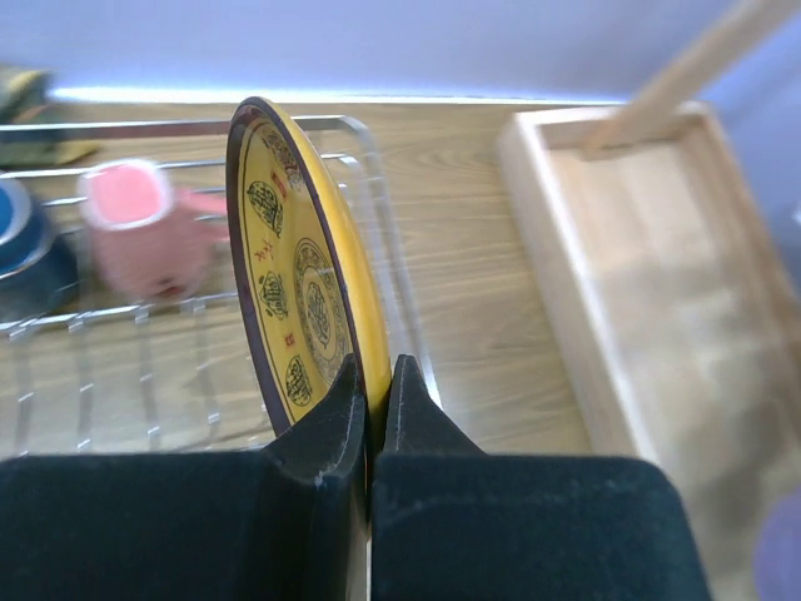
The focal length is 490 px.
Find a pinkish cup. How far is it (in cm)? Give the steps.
Position in the image: (152, 247)
Edges: (150, 161), (159, 299)
Size in pixels = √((159 − 150)² + (299 − 161)²) = 138 px
Real size ≈ 8.7 cm
Depth = focal length × real size ÷ size in pixels = 490 × 8.7 ÷ 138 = 30.9 cm
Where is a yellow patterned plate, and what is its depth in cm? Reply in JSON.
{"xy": [309, 301], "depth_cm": 19.7}
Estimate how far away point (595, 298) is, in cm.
40.3
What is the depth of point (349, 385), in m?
0.118
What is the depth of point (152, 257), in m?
0.288
